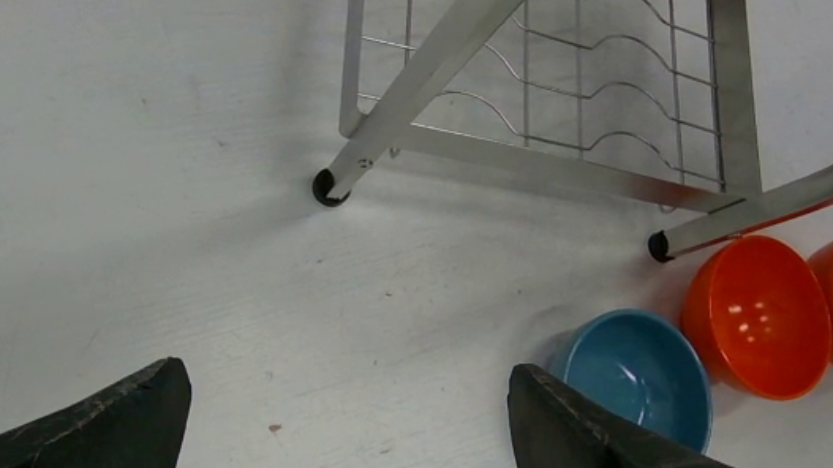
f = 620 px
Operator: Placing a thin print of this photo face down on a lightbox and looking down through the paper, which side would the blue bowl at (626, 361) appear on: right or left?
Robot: Left
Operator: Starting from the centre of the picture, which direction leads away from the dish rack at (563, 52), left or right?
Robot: Left
